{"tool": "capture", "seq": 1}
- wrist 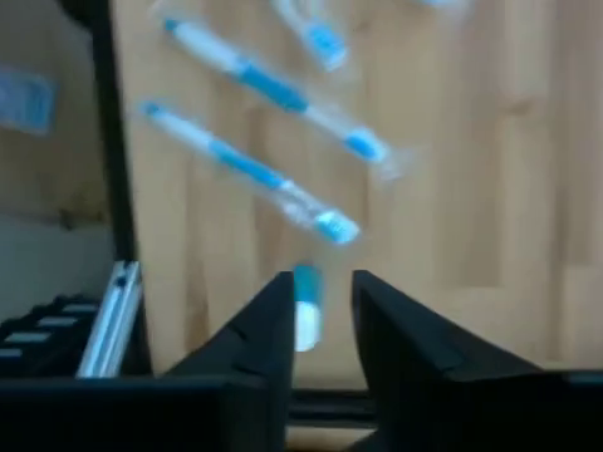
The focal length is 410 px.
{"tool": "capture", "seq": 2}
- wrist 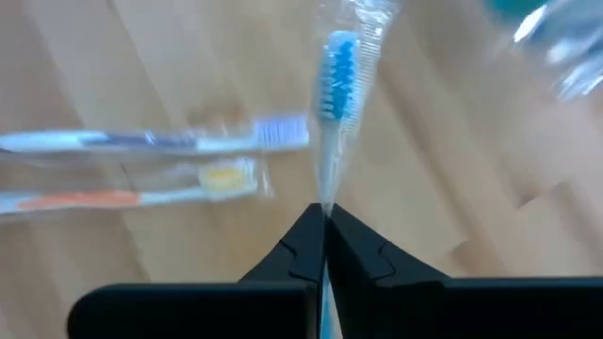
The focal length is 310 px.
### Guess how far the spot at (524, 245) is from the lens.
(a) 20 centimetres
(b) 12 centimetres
a

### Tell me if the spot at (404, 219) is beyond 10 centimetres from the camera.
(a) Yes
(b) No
a

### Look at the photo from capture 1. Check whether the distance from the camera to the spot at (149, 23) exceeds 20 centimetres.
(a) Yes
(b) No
a

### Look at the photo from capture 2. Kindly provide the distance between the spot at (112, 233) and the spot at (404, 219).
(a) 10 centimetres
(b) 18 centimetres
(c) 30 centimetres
b

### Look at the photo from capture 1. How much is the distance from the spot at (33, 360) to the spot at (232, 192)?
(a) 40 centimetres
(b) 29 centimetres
b

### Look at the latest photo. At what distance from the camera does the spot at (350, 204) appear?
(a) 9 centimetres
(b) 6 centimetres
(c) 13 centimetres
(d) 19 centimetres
d

